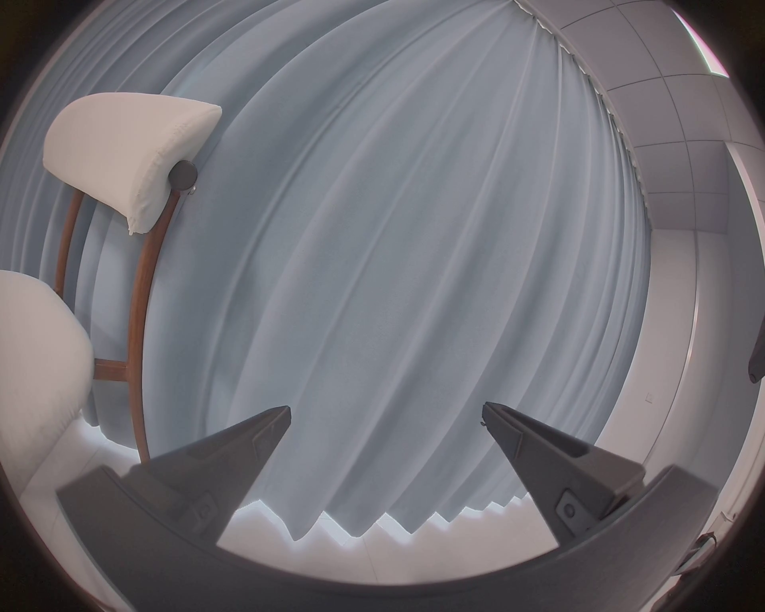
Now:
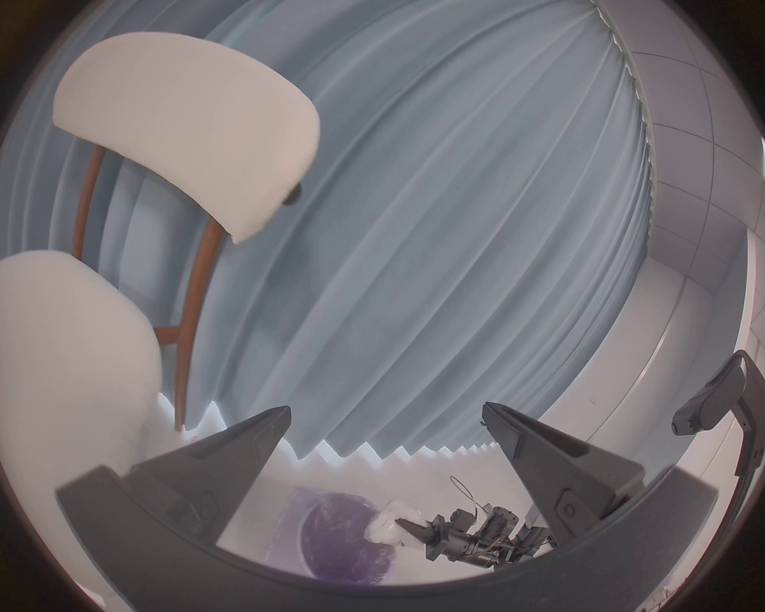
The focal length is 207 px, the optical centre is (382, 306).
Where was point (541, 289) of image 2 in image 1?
[558, 278]
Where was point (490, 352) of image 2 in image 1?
[521, 372]
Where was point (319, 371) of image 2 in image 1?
[298, 428]
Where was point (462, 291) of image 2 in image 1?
[461, 298]
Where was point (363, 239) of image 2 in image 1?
[300, 238]
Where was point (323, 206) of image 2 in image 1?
[267, 223]
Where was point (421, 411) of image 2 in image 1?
[449, 468]
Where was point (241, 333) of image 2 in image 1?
[206, 384]
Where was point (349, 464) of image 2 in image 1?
[367, 544]
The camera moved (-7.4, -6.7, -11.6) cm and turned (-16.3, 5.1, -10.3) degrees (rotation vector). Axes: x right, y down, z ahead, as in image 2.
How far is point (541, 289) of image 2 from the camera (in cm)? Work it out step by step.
Same point in image 1: (558, 278)
Lens distortion: too large to triangulate
Estimated depth ≈ 57.8 cm
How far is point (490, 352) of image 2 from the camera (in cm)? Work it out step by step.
Same point in image 1: (521, 372)
Lens distortion: too large to triangulate
Estimated depth ≈ 63.5 cm
